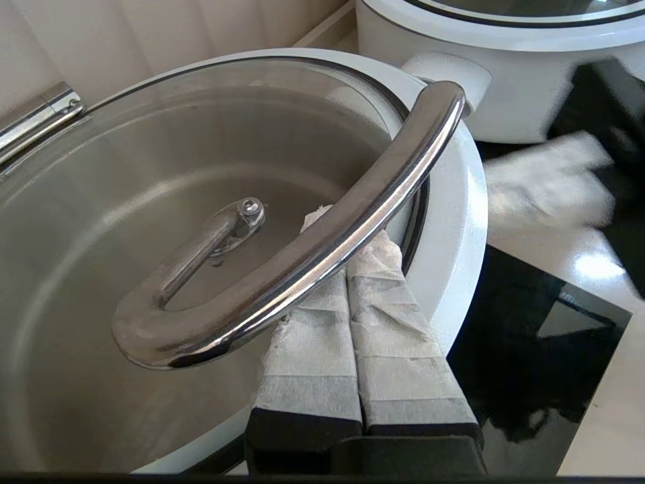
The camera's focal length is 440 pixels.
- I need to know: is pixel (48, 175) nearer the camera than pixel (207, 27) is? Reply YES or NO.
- YES
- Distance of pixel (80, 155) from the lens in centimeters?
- 34.1 centimetres
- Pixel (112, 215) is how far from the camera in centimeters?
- 36.8 centimetres
